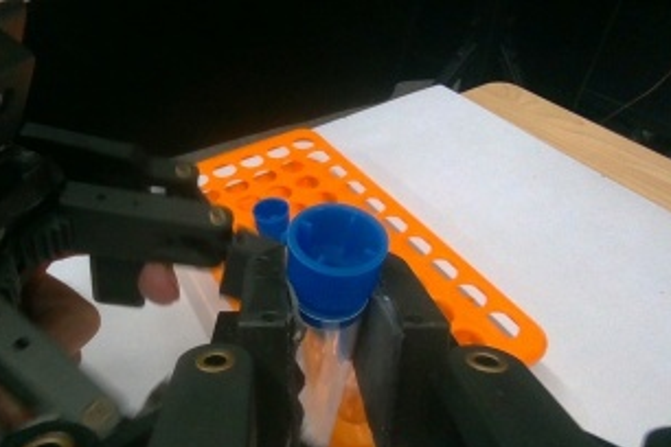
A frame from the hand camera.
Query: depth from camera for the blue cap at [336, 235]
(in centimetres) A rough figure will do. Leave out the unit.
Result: 7
